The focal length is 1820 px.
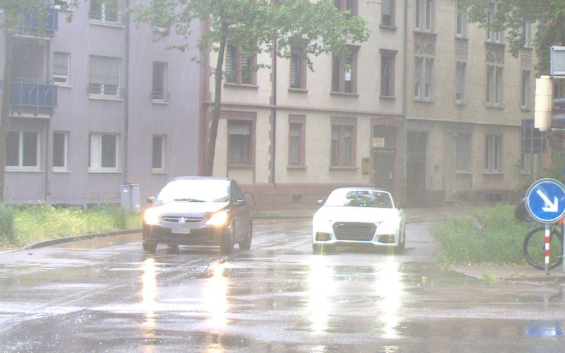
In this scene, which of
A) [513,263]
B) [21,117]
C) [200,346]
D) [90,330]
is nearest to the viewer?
[200,346]

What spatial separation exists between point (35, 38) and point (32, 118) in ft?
9.18

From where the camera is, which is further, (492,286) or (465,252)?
(465,252)

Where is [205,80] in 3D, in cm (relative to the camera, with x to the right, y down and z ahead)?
(-306, -381, 7253)

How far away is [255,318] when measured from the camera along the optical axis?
17451mm

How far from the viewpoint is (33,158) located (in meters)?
64.3

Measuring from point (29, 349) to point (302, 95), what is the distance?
64.3 meters

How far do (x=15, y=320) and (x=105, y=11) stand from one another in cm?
5217

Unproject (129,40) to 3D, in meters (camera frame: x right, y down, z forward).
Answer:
(-5.71, -5.03, 68.44)

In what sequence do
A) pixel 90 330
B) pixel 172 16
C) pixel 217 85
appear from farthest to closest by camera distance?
1. pixel 217 85
2. pixel 172 16
3. pixel 90 330

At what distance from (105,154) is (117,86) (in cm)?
262

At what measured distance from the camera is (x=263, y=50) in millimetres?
63315

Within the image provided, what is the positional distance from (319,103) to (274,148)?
4.08 meters

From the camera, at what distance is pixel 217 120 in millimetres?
73116

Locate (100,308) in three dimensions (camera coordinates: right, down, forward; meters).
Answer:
(-1.81, 1.31, 18.27)

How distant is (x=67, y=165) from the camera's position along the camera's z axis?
65.6 m

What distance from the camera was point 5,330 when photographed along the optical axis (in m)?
15.3

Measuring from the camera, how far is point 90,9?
218 ft

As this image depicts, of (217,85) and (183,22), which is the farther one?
(217,85)

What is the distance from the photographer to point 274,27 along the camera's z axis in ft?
205

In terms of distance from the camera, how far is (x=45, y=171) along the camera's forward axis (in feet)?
212

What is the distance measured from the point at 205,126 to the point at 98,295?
173ft
